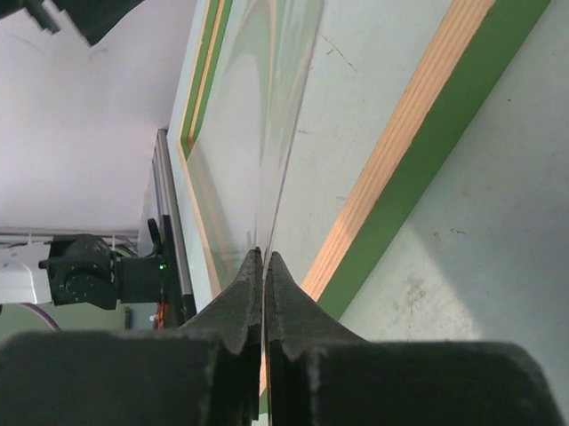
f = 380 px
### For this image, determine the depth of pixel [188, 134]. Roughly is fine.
Estimated at 45 cm.

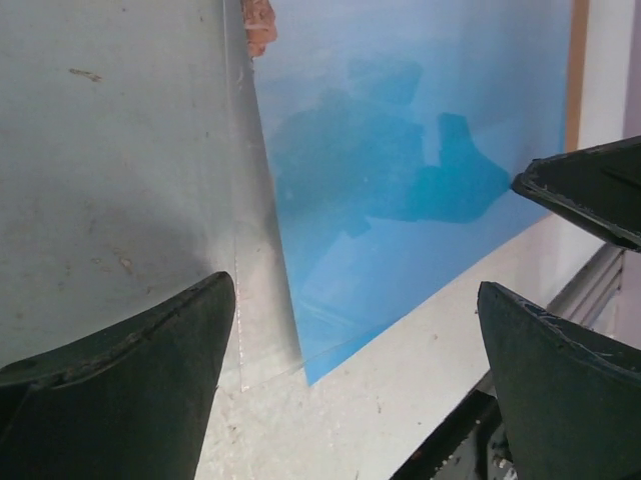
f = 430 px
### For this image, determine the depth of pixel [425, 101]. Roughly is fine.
Estimated at 22 cm.

